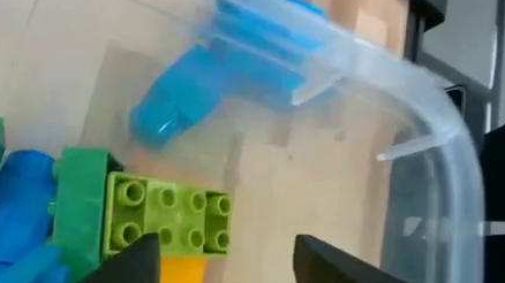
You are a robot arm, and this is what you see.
Would cropping away the left half of this picture keep the light-green block seen at (166,216) in view?
(A) yes (B) no
B
Splitting the image down the middle, would the left piece hold less or more of the light-green block seen at (166,216) than the right piece?
(A) less (B) more
B
